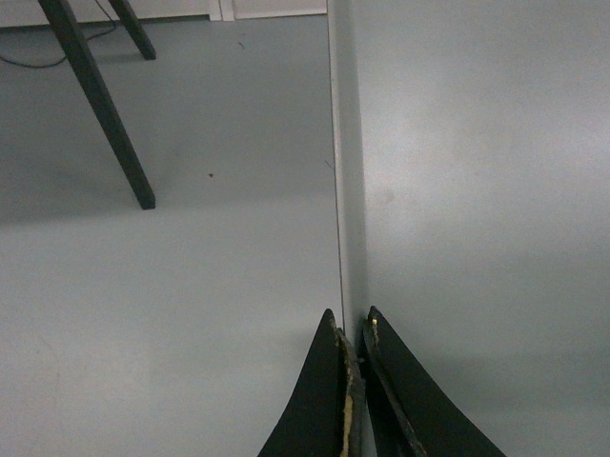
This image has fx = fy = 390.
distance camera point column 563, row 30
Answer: About 12.8 cm.
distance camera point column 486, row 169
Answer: About 11.7 cm.
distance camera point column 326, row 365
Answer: About 7.5 cm.
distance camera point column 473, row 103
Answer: About 12.2 cm.
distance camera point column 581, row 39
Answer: About 12.7 cm.
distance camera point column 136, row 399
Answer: About 84.8 cm.
